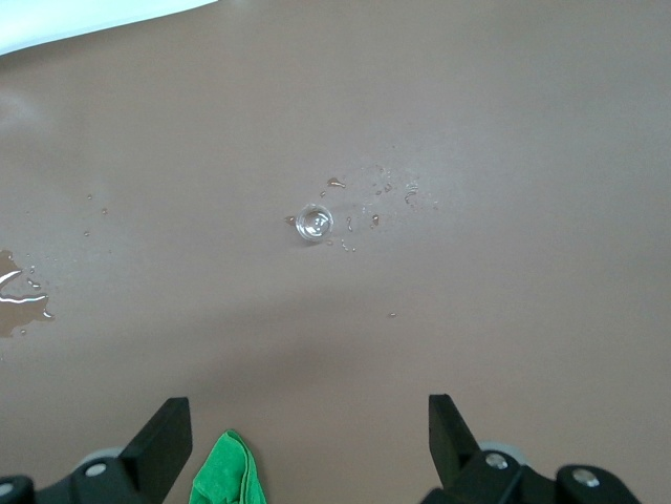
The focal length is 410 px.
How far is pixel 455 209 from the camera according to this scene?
61.5 centimetres

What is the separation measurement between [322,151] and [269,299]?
9.43 inches

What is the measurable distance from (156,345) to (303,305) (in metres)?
0.24

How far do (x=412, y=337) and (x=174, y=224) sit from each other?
40.6 cm

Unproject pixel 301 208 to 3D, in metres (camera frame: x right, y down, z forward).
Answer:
(-0.056, -0.069, 0.619)

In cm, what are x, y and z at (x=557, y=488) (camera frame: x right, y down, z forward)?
(5.4, 5.8, 9.9)

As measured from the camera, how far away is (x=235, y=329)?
62.9cm

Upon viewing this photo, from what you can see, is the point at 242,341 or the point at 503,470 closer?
the point at 503,470

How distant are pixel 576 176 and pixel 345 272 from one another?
377 millimetres

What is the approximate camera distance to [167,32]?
0.61 metres

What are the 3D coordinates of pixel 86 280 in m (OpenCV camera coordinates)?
(-0.394, 0.042, 0.631)

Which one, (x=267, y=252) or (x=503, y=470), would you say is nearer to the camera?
(x=503, y=470)

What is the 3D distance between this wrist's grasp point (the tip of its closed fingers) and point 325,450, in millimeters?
531

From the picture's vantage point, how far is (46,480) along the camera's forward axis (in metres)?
0.65

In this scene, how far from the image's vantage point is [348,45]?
1.994 ft

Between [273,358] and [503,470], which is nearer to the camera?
[503,470]

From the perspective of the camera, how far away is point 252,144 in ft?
2.02

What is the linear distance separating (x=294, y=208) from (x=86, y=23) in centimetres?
43.2

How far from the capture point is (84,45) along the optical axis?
61.5 cm

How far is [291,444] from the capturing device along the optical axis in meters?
0.63

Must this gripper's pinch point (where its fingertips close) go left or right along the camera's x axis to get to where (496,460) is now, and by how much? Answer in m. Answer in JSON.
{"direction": "right", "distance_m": 0.052}

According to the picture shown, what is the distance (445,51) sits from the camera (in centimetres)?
60.5

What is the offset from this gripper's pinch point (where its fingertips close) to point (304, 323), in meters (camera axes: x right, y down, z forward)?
(-0.040, 0.048, 0.462)

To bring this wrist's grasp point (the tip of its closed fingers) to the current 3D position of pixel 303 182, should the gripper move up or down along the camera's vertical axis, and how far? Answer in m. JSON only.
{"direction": "up", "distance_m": 0.168}

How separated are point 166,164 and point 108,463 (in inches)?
23.05
